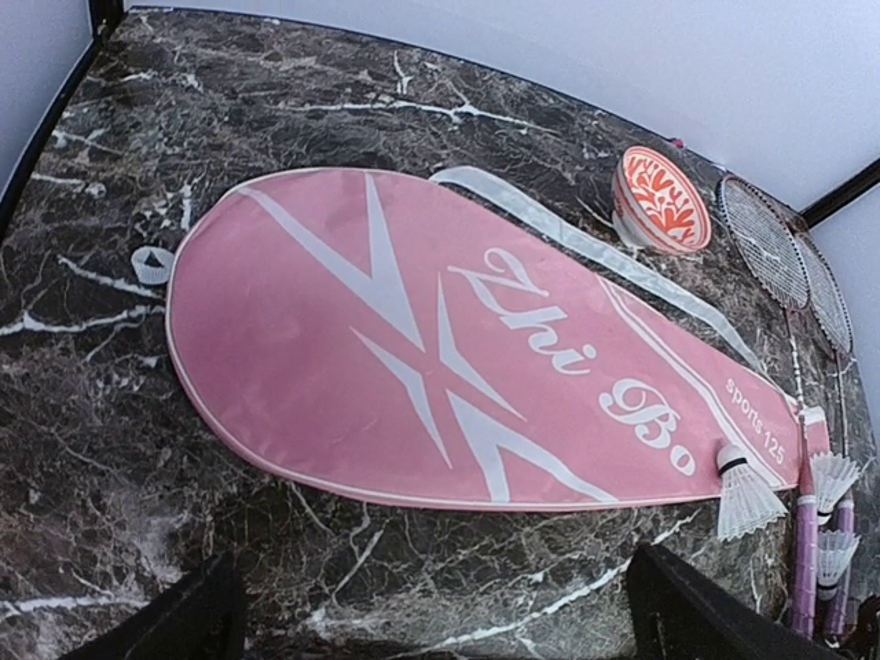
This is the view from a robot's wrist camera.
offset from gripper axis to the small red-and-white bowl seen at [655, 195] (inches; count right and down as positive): (+8.9, -1.6)
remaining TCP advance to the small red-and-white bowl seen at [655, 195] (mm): 385
